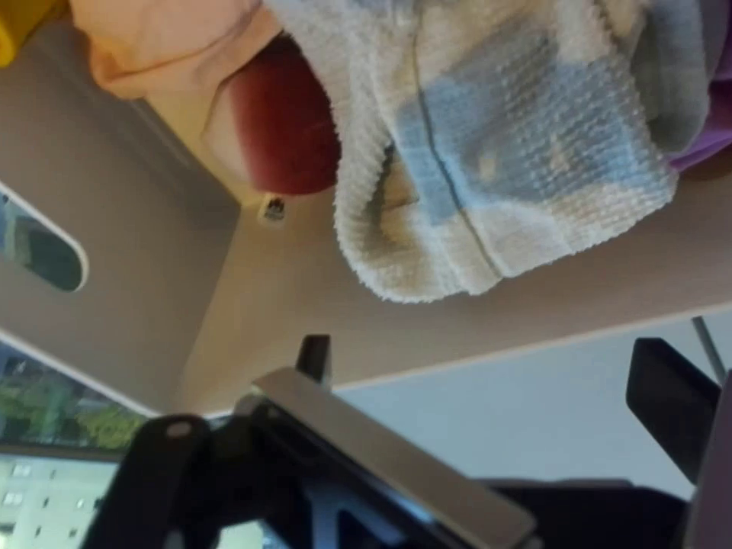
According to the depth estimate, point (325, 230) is 14.8 inches from the camera.
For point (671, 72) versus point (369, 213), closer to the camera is point (671, 72).
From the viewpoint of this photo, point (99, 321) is 12.0 inches away.
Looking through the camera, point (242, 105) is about 10.7 inches away.
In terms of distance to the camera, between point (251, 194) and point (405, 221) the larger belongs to point (251, 194).
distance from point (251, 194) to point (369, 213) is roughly 7.3 inches
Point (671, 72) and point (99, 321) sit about 11.4 inches from each other.
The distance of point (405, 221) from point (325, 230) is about 6.1 inches.
